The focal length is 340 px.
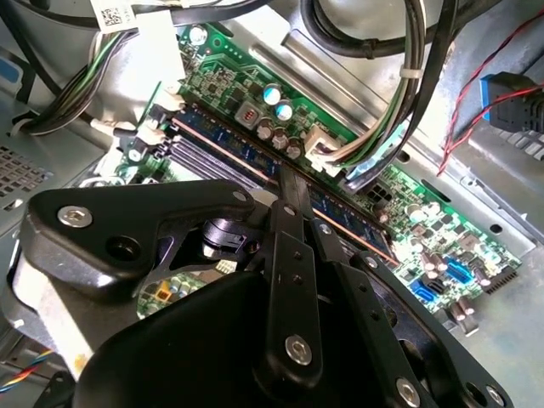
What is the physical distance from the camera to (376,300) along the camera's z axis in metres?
0.088

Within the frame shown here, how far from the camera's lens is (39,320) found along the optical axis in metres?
0.073

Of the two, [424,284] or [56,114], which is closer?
[56,114]

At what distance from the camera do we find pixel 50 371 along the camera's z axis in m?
0.221

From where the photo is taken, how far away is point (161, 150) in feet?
0.559

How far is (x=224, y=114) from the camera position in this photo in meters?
0.175

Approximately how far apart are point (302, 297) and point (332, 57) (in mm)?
135

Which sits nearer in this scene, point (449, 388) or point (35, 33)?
point (449, 388)

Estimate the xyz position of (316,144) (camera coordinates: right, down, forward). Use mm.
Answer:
(21, -27, 157)

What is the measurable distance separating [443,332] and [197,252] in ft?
0.251

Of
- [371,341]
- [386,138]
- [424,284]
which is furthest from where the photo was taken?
[424,284]

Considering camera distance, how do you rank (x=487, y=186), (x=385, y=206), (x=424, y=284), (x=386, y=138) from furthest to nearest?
(x=424, y=284) > (x=385, y=206) > (x=487, y=186) > (x=386, y=138)

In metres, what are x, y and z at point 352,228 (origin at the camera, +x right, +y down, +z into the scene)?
(0.042, 0.013, 0.175)

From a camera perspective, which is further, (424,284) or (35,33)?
(424,284)

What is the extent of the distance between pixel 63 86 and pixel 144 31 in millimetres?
80

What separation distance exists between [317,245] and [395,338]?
0.041 m

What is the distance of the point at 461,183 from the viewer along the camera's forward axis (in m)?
0.203

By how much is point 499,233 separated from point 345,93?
0.456ft

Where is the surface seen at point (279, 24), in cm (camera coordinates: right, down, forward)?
(0.4, -8.4, 15.7)

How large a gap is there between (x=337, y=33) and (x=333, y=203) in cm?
8.4

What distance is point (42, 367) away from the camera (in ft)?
0.724

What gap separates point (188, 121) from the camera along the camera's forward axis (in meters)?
0.151

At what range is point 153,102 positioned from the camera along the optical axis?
0.157 meters
